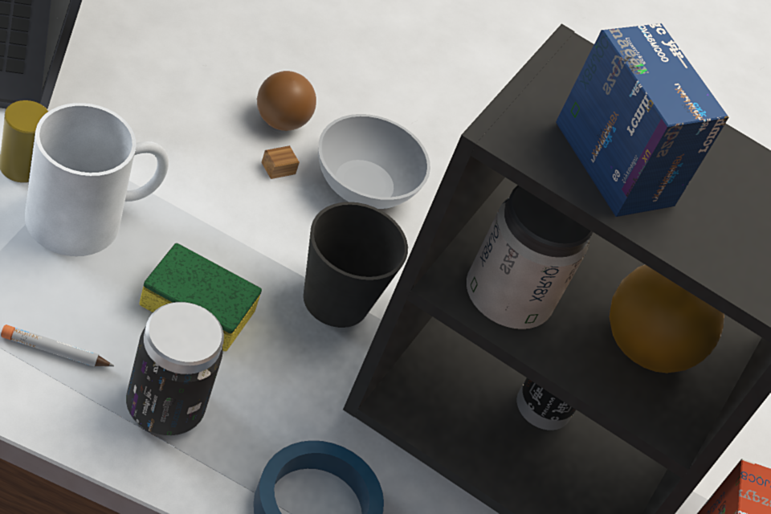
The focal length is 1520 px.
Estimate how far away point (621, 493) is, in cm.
127.2
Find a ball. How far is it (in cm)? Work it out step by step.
Location: (286, 100)
Edges: (257, 100), (316, 100)
Apparent size = 316 - 257 = 59 px
Real size: about 5.5 cm
Distance from the camera = focal length * real size / apparent size = 1520 * 5.5 / 59 = 141.7 cm
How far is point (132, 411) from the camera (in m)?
1.20
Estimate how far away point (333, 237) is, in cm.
132.2
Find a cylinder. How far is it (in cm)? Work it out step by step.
Location: (19, 139)
Edges: (8, 177), (29, 101)
Apparent size = sqrt((29 - 8)^2 + (177 - 101)^2) = 79 px
Real size: about 7.2 cm
Distance from the camera = focal length * real size / apparent size = 1520 * 7.2 / 79 = 138.5 cm
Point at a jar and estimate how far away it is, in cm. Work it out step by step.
Location: (526, 261)
Edges: (483, 240), (566, 287)
Apparent size = sqrt((566 - 483)^2 + (287 - 240)^2) = 95 px
Real size: about 6.9 cm
Distance from the camera = focal length * real size / apparent size = 1520 * 6.9 / 95 = 110.4 cm
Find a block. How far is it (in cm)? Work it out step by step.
Location: (280, 162)
Edges: (263, 165), (296, 158)
Apparent size = sqrt((296 - 263)^2 + (165 - 158)^2) = 34 px
Real size: about 3.1 cm
Distance from the camera = focal length * real size / apparent size = 1520 * 3.1 / 34 = 138.6 cm
